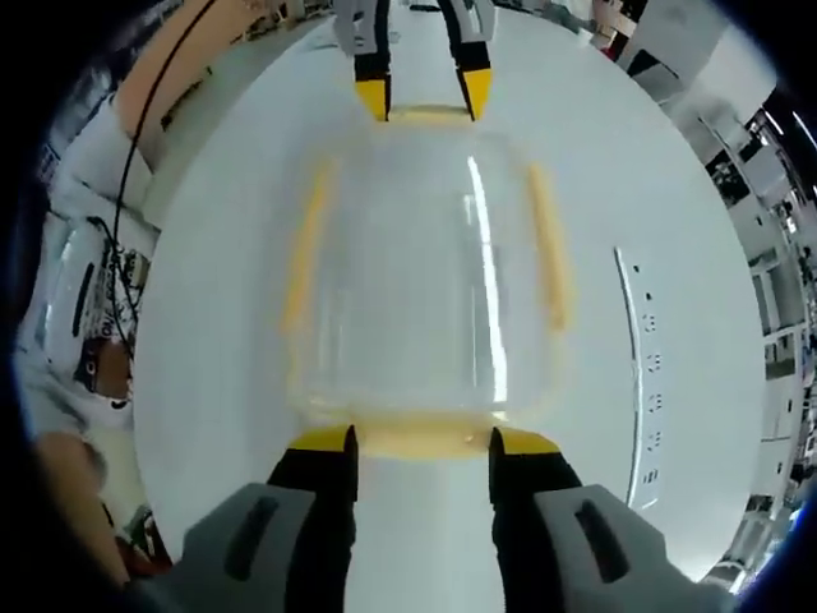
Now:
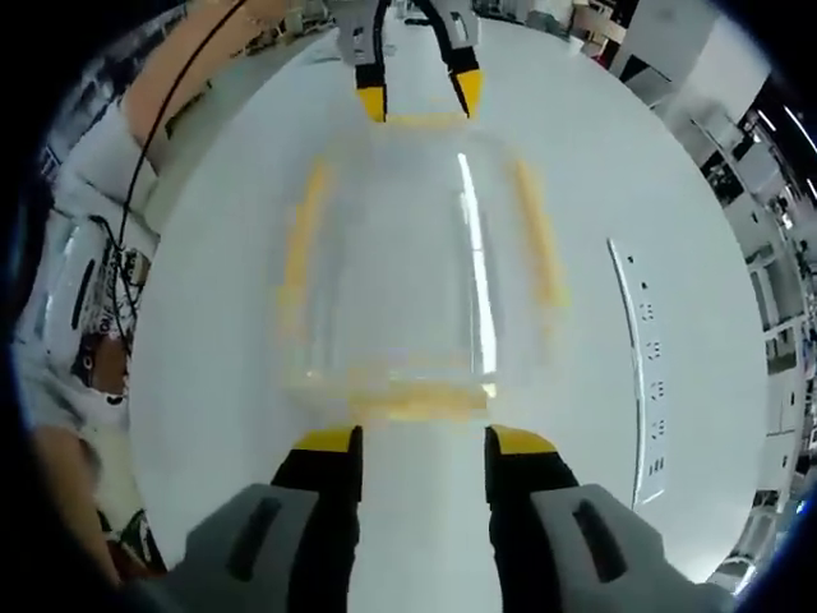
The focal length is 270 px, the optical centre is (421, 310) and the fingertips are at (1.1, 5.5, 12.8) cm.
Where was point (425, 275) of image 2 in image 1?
[432, 284]
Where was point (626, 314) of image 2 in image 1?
[629, 326]
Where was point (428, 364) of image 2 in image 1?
[433, 380]
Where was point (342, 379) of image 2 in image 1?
[348, 394]
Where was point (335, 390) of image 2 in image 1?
[340, 403]
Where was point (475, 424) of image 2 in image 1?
[478, 439]
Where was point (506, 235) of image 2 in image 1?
[514, 242]
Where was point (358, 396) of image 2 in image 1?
[363, 410]
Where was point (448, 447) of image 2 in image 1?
[451, 460]
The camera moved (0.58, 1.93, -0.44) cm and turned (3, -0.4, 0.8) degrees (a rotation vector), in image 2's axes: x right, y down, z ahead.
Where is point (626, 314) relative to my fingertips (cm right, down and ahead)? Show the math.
Same point in image 1: (629, 326)
Lens distortion: too large to triangulate
Depth ≈ 21.1 cm
Right of the camera ≈ 20.2 cm
Down from the camera ≈ 0.4 cm
Offset = (right, down, depth) - fingertips = (20.2, 0.4, 21.1) - (1.1, 5.5, 12.8) = (19.1, -5.1, 8.3) cm
Would closing now pinch that exact spot? no
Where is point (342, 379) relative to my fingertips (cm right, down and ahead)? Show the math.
Same point in image 1: (348, 394)
Lens distortion: small
Without the rotation = (348, 394) rotated by (-3, 0.4, -0.8) degrees = (350, 411)
Shift in y = 411 - 379 = 32 px
Pixels from centre = 411 - 310 = 101 px
Depth = (focal length * move down - pixels from centre * move ahead) / shift = (270 * 1.93 - 101 * (-0.44)) / 32 = (521.1 - (-44.44)) / 32 = 565.54 / 32 = 17.7 cm
Right of the camera ≈ -5.4 cm
Down from the camera ≈ 4.8 cm
Offset = (right, down, depth) - fingertips = (-5.4, 4.8, 17.7) - (1.1, 5.5, 12.8) = (-6.5, -0.7, 4.9) cm
Would closing now pinch that exact spot? no
